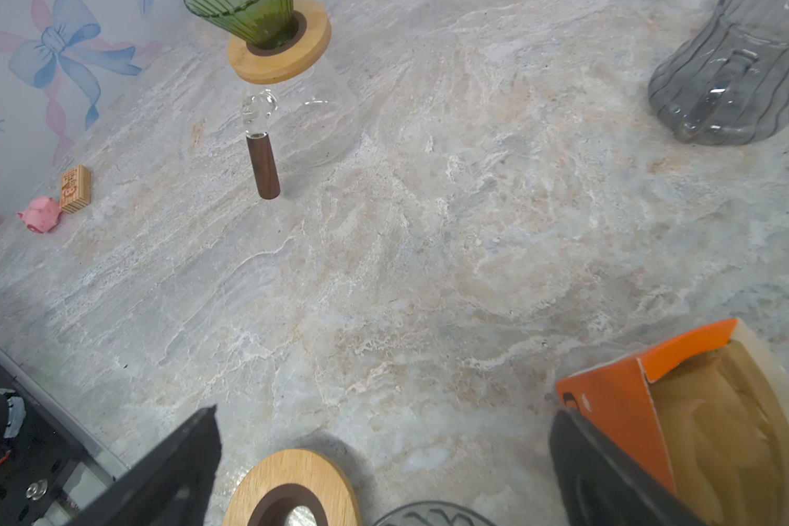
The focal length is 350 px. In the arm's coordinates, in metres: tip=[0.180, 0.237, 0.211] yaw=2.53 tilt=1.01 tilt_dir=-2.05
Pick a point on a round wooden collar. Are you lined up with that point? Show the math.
Round wooden collar: pixel (261, 67)
Spot straight below the gripper: (438, 439)
Error right in the image ≈ -0.123 m
Error up in the image ≈ 0.269 m
Image right, in the arm's axes = (cos(yaw), sin(yaw)) = (cos(2.53), sin(2.53)) = (-0.819, 0.574)
Image up, in the arm's axes = (-sin(yaw), cos(yaw)) = (-0.574, -0.819)
Move = error right * image right + error up * image up = -0.123 * (-0.819, 0.574) + 0.269 * (-0.574, -0.819) = (-0.054, -0.291) m
New position = tip + move = (0.180, 0.237) + (-0.054, -0.291) = (0.126, -0.054) m
Distance to move = sqrt((-0.054)^2 + (-0.291)^2) = 0.296 m
Lined up (within 0.02 m)? 0.296 >= 0.02, so no
